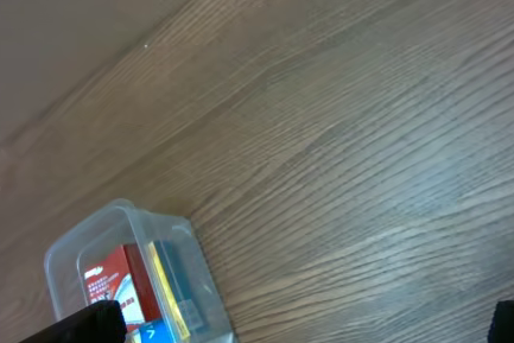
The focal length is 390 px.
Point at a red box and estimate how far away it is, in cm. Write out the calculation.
Pixel: (116, 278)
Endpoints: (108, 257), (132, 328)
Size in the image = √((132 − 108)² + (328 − 257)²) = 75 px
Real size ≈ 8.1 cm
Distance = focal length × real size / size in the image = 390 × 8.1 / 75 = 42.1 cm
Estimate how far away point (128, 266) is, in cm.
40.4
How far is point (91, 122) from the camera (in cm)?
55.4
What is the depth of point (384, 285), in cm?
36.7
